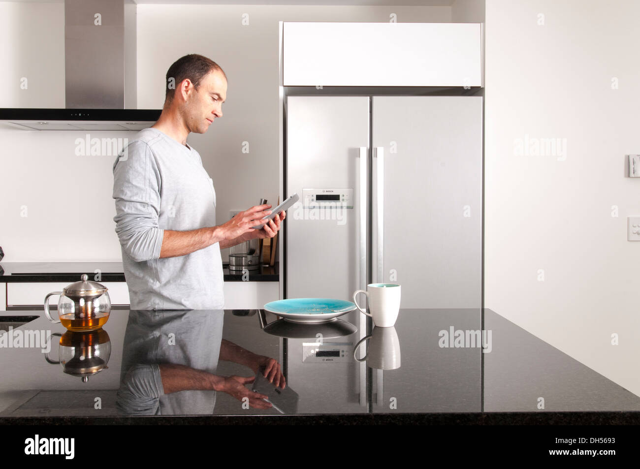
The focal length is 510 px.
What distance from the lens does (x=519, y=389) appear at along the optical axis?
0.76 m

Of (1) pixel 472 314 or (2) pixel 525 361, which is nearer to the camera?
(2) pixel 525 361

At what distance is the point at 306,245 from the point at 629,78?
5.71ft

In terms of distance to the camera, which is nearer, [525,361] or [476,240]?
[525,361]

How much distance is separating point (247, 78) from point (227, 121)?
0.92 feet

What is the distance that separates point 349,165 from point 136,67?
1.46m

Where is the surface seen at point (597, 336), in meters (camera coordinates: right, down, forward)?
(1.34, 0.49, 2.46)

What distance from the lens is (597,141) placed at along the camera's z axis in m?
2.43

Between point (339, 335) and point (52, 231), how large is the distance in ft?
7.91

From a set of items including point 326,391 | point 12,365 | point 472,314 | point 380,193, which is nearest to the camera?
point 326,391

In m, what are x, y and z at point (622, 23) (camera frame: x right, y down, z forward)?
(1.44, -1.01, 2.43)

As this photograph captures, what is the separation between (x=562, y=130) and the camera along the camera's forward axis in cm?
242

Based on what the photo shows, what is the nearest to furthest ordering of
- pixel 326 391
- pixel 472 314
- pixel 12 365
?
pixel 326 391 < pixel 12 365 < pixel 472 314

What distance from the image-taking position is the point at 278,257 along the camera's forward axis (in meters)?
3.01

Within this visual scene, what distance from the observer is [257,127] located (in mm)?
2957

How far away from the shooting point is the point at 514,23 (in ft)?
7.86

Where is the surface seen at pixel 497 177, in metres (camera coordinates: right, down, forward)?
(0.85, -0.27, 2.41)

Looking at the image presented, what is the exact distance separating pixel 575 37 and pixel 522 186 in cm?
75

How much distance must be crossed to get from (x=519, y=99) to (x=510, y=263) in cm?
78

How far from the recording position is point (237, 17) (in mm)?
2967

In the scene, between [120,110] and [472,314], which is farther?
[120,110]

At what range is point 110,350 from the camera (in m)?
0.97

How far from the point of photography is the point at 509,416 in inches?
26.5
